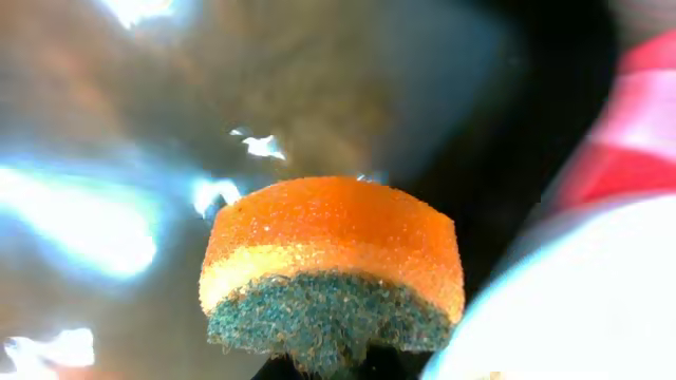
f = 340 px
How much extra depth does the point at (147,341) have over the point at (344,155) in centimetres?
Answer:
2.8 cm
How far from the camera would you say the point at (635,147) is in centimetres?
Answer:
12.3 cm
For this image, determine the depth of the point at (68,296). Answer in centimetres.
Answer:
13.0 cm
